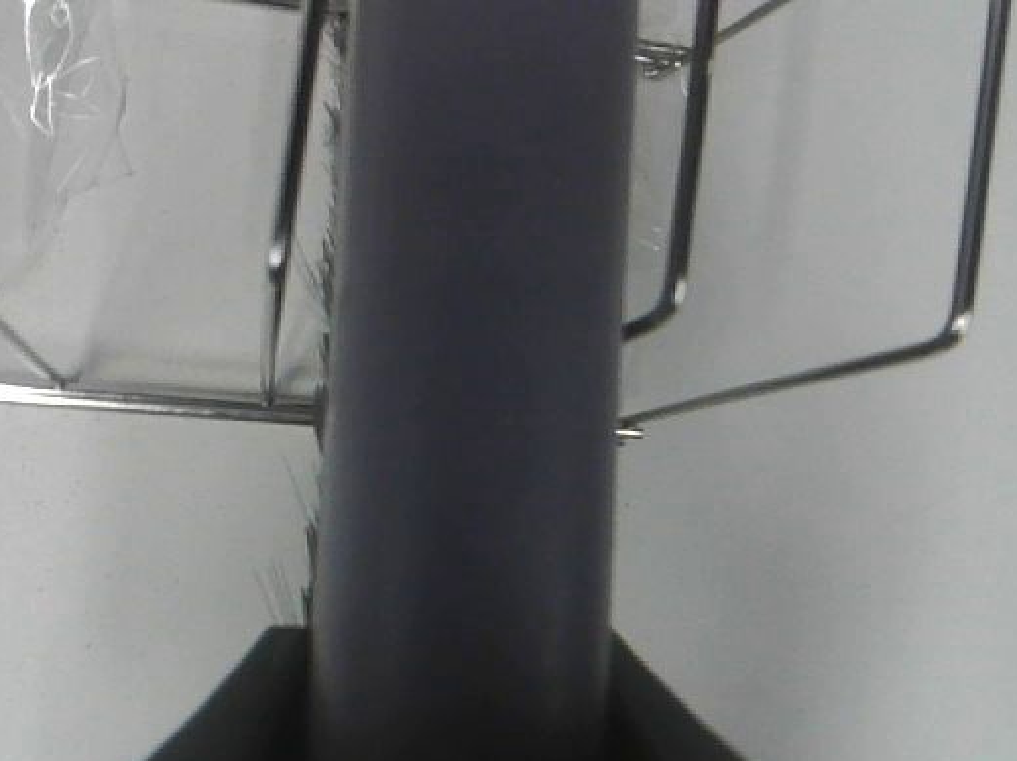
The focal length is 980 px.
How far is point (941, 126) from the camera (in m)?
0.231
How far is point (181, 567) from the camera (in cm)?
20.0
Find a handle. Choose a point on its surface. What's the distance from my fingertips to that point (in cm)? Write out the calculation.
Where the fingertips would meet: at (433, 693), depth ≈ 12.0 cm
Handle: at (471, 453), depth ≈ 9.7 cm
Forward = object depth - fingertip depth = 9.7 - 12.0 = -2.3 cm
Right of the fingertips ≈ 0.4 cm
Down from the fingertips ≈ -3.0 cm
Straight-line distance = √(forward² + right² + down²) = √((-2.3)² + 0.4² + (-3.0)²) = 3.8 cm
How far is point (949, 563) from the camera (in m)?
0.229
